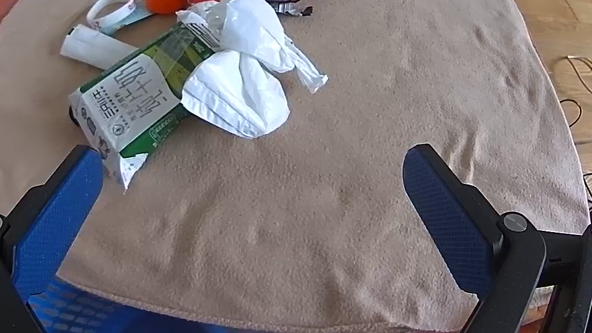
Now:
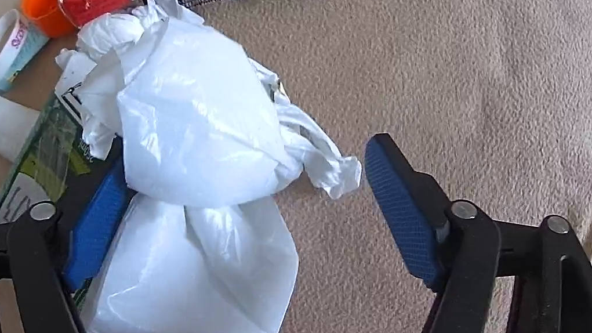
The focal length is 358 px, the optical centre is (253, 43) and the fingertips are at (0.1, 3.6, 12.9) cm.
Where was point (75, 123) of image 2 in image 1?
[193, 35]
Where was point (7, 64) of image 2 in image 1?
[119, 18]
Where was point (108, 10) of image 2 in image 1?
out of view
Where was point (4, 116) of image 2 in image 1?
[110, 43]
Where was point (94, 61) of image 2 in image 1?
[201, 20]
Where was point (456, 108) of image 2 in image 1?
[380, 75]
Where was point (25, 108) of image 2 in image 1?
[124, 43]
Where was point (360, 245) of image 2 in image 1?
[328, 121]
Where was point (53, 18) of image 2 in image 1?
out of view
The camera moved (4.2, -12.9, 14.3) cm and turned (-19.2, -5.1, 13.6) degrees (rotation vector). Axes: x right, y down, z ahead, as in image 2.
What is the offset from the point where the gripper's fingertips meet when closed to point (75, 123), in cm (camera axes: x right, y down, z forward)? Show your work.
Match in image 1: (193, 35)
Lens distortion: noticeable, but triangulation still works here
With the camera's turn undone = (193, 35) rotated by (19.2, 5.1, -13.6) degrees = (208, -77)
Parallax in y = -77 - 123 = -200 px
Pixels from centre = -77 - 43 = -120 px
Depth = (focal length * move down - pixels from centre * move ahead) / parallax = (358 * (-12.9) - (-120) * 14.3) / (-200) = (-4618.2 - (-1716)) / (-200) = -2902.2 / (-200) = 14.5 cm
Right of the camera ≈ -8.1 cm
Down from the camera ≈ 3.7 cm
Offset = (right, down, depth) - fingertips = (-8.1, 3.7, 14.5) - (0.1, 3.6, 12.9) = (-8.2, 0.1, 1.6) cm
Between the fingers? no
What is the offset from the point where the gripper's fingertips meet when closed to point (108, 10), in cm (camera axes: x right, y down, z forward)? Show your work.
Match in image 1: out of view, so can't triangulate
Depth by eye ≈ 16.9 cm
Right of the camera ≈ -7.3 cm
Down from the camera ≈ -1.7 cm
Offset = (right, down, depth) - fingertips = (-7.3, -1.7, 16.9) - (0.1, 3.6, 12.9) = (-7.4, -5.3, 4.0) cm
Between the fingers? no
